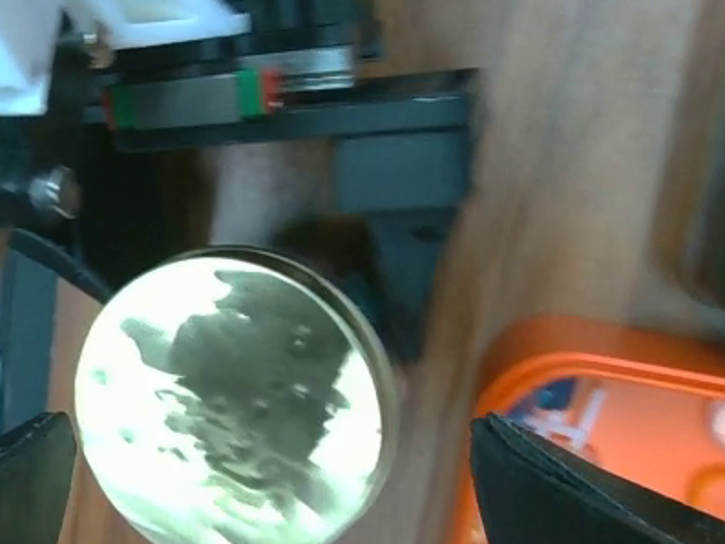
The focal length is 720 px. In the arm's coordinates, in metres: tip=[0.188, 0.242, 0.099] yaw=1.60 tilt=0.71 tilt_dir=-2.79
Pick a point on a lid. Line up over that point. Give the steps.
Lid: at (234, 408)
Spot straight below the gripper: (296, 394)
Gap right in the image ~ -0.015 m
Gap up in the image ~ -0.006 m
Image right, in the arm's axes = (cos(yaw), sin(yaw)) = (cos(1.60), sin(1.60)) = (-0.029, 1.000)
Image up, in the arm's axes = (-sin(yaw), cos(yaw)) = (-1.000, -0.029)
Move = gap right * image right + gap up * image up = -0.015 * (-0.029, 1.000) + (-0.006) * (-1.000, -0.029) = (0.006, -0.015) m
Target = tip + move = (0.188, 0.242) + (0.006, -0.015) = (0.194, 0.227) m
Length of the move = sqrt(0.006**2 + (-0.015)**2) = 0.016 m
Lined up before the move (within 0.02 m)? 0.016 < 0.02, so yes
